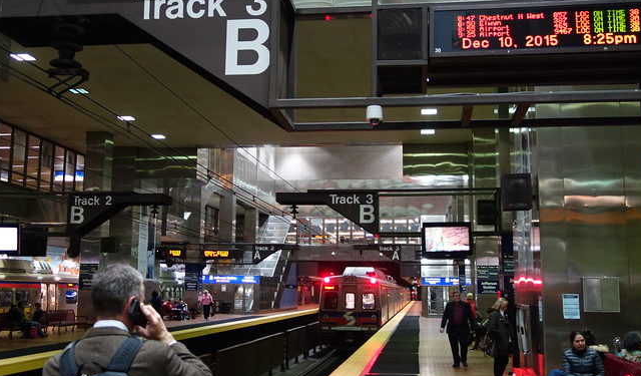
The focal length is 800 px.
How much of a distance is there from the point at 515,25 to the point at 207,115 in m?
16.9

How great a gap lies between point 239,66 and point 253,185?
36.5 m

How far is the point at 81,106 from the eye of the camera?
21.0 m

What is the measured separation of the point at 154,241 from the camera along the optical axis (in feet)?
100

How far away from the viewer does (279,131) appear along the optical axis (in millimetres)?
24025

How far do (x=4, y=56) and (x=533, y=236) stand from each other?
1058cm

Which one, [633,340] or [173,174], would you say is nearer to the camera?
[633,340]

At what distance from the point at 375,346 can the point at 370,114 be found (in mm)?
15178

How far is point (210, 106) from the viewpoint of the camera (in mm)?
21117

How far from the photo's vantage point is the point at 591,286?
12.0 metres

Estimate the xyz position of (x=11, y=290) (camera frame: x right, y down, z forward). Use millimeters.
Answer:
(-10797, 3568, 27807)

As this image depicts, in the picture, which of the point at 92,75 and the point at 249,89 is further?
the point at 92,75

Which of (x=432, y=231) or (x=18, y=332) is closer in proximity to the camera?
(x=432, y=231)

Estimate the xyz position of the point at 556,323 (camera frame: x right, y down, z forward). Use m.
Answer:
(3.49, 2.00, 12.03)

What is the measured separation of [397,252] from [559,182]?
29092 millimetres

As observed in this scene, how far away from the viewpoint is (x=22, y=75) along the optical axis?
57.8 feet

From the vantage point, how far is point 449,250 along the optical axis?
19.5 meters

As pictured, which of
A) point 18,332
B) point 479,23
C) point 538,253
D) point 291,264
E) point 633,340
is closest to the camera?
point 479,23

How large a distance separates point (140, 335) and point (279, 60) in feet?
11.7

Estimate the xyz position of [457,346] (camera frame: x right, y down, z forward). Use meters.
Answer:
(2.89, 3.35, 17.15)

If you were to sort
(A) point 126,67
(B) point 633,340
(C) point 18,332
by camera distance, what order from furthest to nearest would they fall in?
1. (C) point 18,332
2. (A) point 126,67
3. (B) point 633,340

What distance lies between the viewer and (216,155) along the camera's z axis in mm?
33775

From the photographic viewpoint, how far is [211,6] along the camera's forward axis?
21.4ft
